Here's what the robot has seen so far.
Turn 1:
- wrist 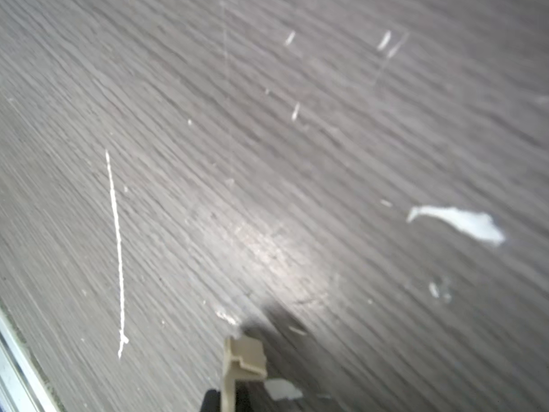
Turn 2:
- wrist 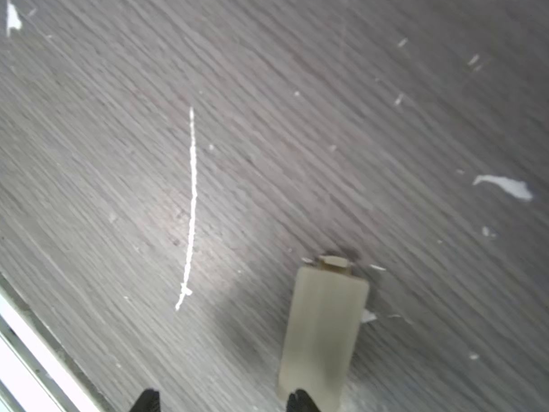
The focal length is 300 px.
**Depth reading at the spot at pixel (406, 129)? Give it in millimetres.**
112 millimeters.

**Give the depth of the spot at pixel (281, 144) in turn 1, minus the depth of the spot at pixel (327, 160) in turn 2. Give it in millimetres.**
-34 millimeters.

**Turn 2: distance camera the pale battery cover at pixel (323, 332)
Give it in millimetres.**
116 millimeters.

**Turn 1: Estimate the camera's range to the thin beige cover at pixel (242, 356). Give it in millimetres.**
78 millimeters.

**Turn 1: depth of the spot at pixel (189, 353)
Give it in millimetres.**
99 millimeters.

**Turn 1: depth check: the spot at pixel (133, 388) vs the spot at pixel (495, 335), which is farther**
The spot at pixel (133, 388).

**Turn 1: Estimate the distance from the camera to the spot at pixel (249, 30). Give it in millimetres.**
82 millimeters.

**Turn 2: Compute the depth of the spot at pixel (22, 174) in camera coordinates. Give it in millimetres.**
131 millimeters.

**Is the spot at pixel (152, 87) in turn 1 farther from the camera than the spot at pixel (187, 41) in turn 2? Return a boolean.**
False

